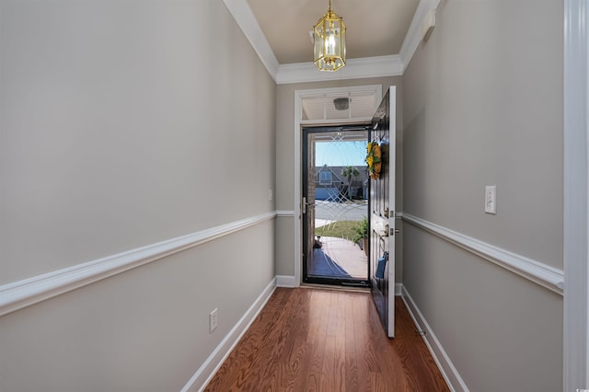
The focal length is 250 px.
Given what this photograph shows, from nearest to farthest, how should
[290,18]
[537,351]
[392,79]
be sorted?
[537,351] → [290,18] → [392,79]

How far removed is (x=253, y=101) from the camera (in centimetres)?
242

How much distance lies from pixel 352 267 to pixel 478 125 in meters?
2.35

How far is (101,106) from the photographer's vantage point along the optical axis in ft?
2.95

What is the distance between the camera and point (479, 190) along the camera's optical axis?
1.28m

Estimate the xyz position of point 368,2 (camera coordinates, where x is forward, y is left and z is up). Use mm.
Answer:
(2062, -600, 1568)

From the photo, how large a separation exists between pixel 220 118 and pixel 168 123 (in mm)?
549

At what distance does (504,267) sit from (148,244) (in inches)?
60.3

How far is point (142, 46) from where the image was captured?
3.54ft

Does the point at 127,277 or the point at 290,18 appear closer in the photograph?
the point at 127,277

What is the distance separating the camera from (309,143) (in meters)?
3.29

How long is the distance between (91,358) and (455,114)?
210 cm

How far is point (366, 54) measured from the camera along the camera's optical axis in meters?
2.88

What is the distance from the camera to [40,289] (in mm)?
710

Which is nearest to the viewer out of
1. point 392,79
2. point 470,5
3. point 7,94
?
point 7,94

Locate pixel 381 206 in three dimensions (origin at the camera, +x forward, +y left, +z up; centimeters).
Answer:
(246, -84, -10)

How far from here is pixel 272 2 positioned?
6.80ft

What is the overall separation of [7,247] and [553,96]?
1649 mm

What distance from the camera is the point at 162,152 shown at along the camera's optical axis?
1.21 m

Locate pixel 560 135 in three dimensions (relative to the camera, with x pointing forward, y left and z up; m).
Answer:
(0.79, -0.83, 0.19)

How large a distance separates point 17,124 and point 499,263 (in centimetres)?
174

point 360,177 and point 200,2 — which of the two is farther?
point 360,177

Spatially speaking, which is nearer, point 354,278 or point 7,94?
point 7,94
